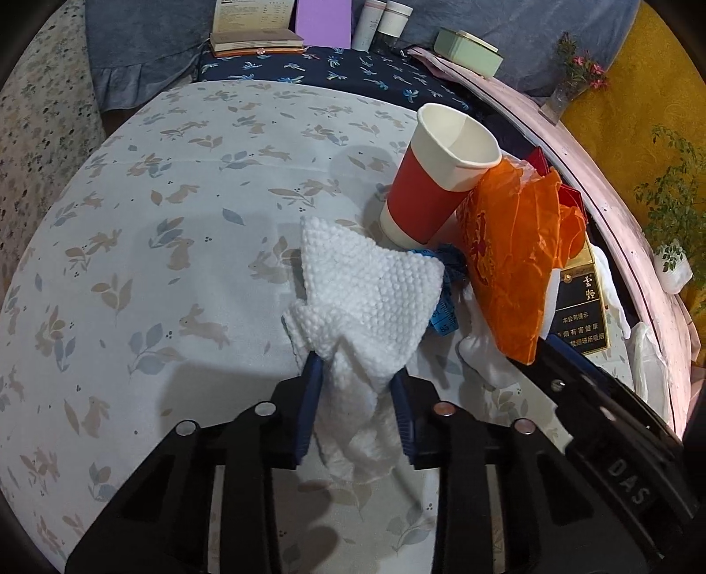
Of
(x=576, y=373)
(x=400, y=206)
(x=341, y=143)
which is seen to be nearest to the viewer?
(x=576, y=373)

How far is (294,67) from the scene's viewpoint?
0.39 m

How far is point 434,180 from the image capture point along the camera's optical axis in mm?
121

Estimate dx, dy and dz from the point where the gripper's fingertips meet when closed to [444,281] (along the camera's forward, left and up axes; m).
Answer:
(0.015, -0.050, 0.038)

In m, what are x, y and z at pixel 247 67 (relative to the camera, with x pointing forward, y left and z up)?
(0.349, 0.197, 0.404)

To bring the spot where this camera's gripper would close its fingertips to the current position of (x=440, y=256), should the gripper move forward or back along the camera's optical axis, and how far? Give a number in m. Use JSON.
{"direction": "forward", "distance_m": 0.030}

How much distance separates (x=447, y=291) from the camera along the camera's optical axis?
0.472ft

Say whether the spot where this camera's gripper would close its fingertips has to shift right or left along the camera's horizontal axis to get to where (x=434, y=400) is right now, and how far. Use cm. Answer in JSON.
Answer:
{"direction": "right", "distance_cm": 2.8}

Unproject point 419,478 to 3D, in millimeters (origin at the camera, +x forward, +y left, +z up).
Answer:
(112, -34, -99)

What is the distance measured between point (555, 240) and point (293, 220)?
0.478 ft

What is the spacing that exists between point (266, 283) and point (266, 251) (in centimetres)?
2.1

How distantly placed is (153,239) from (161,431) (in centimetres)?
11.1

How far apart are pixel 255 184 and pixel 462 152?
0.14 meters

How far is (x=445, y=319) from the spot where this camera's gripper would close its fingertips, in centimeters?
5.1

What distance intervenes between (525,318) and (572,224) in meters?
0.04

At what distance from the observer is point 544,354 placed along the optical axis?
95mm

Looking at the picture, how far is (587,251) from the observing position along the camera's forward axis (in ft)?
0.49

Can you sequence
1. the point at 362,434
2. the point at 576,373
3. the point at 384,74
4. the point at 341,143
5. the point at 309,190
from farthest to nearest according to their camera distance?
the point at 384,74 → the point at 341,143 → the point at 309,190 → the point at 362,434 → the point at 576,373

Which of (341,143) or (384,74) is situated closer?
(341,143)

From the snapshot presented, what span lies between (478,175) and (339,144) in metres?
0.16

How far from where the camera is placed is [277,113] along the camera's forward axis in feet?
0.77

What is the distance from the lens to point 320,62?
0.43 m

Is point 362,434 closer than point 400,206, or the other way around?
point 362,434

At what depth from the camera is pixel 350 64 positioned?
0.47 metres

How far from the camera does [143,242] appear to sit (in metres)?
0.13

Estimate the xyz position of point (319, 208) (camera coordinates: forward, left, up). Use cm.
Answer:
(17.8, 2.3, 5.4)

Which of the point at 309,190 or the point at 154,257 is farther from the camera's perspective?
the point at 309,190
